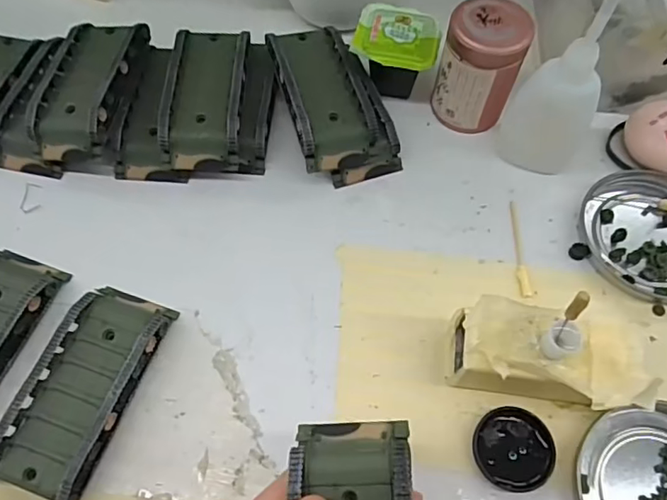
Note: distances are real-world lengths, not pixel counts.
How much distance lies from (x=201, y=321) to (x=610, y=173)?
24.5 cm

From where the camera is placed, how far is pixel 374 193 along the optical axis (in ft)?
1.030

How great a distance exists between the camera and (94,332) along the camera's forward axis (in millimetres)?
261

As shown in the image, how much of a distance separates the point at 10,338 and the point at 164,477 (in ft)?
0.329

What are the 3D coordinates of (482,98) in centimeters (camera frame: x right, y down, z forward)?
(8.4, -8.6, 30.7)

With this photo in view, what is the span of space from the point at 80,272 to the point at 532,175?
0.857ft

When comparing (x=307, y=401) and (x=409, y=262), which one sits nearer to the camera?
(x=307, y=401)

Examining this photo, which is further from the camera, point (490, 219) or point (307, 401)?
point (490, 219)

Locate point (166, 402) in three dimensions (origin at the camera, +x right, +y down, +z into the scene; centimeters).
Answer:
(-8.0, 7.3, 25.9)

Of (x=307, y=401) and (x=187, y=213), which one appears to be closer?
(x=307, y=401)

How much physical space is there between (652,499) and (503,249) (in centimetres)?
13.4

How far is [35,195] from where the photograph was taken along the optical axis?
310 millimetres

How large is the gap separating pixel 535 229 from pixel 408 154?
85 millimetres

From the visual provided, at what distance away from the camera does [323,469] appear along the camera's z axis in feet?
0.642

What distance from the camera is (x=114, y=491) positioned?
24.1 cm

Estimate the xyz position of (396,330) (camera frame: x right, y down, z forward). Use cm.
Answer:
(3.2, 4.1, 27.6)

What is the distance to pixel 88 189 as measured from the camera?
31.5 cm

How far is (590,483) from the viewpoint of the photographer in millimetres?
245

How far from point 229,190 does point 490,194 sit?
0.152m

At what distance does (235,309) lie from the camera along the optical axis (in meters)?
0.282

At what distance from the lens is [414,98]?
0.347 meters
